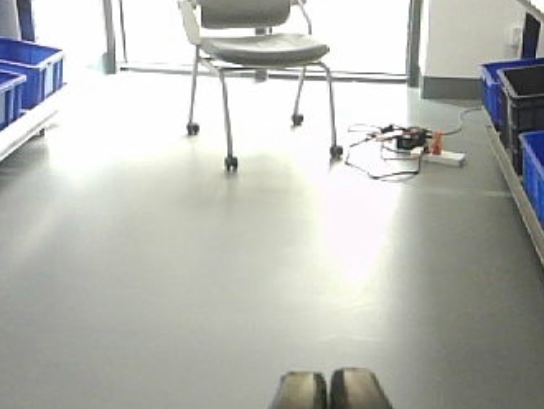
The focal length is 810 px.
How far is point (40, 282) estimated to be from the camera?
227.6 cm

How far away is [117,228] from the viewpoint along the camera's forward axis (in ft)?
8.62

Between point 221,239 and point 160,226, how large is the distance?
0.23 meters

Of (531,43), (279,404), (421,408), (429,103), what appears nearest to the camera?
(279,404)

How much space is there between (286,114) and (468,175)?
1.09m

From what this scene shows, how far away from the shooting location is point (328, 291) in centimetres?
219.6

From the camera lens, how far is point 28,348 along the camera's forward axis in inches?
77.06

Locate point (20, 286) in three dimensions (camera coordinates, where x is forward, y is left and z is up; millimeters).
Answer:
(2256, 677, -223)

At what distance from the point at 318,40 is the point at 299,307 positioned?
1.51 meters

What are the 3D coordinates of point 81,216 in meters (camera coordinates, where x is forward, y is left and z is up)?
(2.715, 0.620, -0.042)

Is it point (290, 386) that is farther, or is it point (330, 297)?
point (330, 297)

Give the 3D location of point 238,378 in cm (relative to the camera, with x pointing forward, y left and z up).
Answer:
(182.3, 7.5, -39.1)

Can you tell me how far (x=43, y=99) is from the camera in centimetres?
320.0

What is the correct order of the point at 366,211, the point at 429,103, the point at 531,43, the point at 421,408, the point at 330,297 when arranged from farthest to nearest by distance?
1. the point at 429,103
2. the point at 531,43
3. the point at 366,211
4. the point at 330,297
5. the point at 421,408

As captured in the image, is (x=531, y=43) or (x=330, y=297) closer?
(x=330, y=297)

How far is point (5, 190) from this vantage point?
2.94 meters

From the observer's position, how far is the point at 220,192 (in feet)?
9.61

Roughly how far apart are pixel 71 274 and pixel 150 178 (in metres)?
0.81

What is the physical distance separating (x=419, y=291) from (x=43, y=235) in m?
1.19

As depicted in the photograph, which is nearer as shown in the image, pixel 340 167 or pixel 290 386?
pixel 290 386

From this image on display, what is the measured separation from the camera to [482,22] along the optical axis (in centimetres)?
399.1

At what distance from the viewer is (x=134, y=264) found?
93.78 inches

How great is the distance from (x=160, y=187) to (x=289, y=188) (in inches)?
18.27
